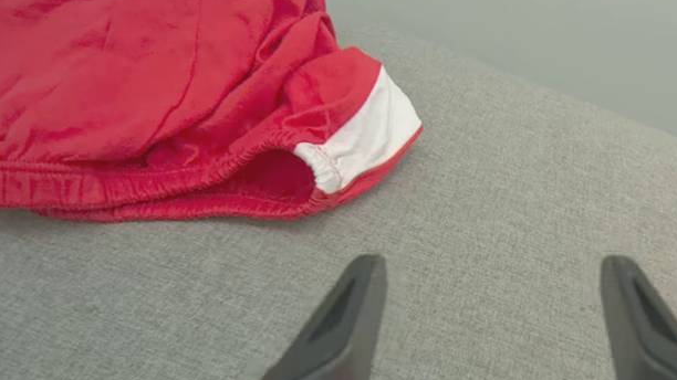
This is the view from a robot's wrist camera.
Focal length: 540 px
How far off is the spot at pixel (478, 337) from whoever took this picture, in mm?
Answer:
214 millimeters
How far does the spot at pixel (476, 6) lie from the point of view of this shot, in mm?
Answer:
674 millimeters
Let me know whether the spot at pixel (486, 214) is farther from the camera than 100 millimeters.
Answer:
yes
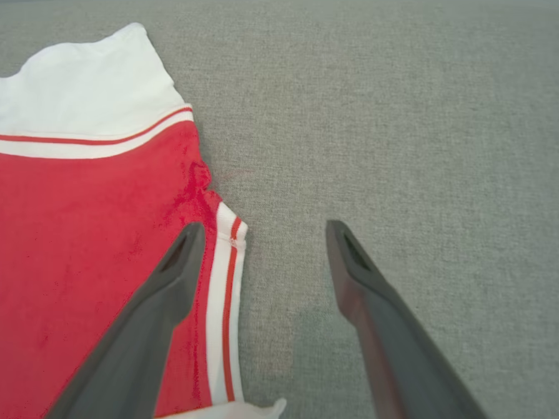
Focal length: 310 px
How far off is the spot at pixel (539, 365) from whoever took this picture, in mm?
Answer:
159 millimeters
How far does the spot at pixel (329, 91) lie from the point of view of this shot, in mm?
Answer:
209 millimeters
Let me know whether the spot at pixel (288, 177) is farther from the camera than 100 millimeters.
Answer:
yes
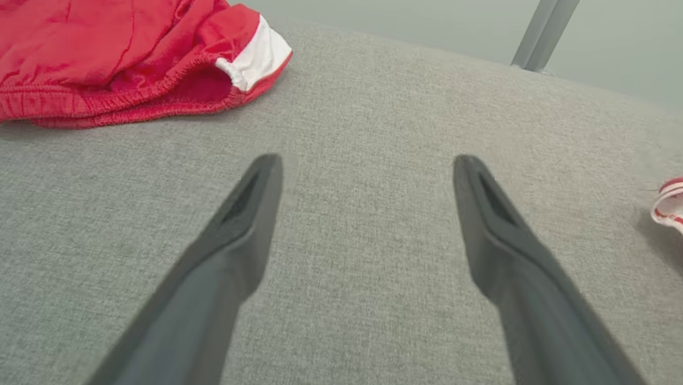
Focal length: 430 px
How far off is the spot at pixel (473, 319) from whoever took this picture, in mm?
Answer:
214 millimeters
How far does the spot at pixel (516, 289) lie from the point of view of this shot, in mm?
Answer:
74 millimeters
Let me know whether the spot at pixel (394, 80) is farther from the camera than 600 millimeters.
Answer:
no
